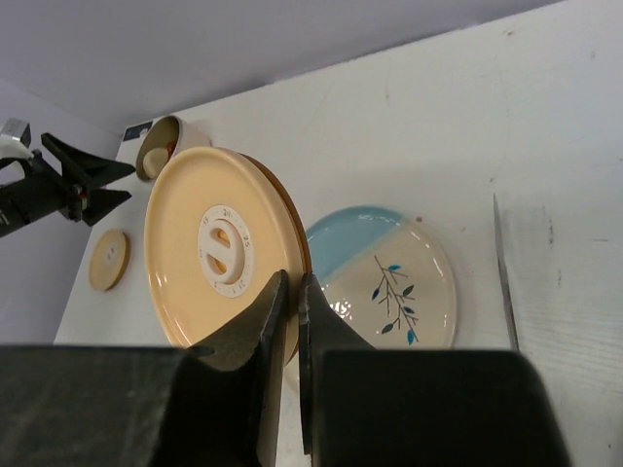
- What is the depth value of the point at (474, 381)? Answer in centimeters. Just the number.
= 3.2
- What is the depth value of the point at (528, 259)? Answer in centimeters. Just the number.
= 30.6
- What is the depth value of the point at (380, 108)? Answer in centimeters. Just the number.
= 44.2
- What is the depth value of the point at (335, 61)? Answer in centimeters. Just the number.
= 51.0
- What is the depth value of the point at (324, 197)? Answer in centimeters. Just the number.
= 45.0
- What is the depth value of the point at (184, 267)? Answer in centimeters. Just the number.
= 19.4
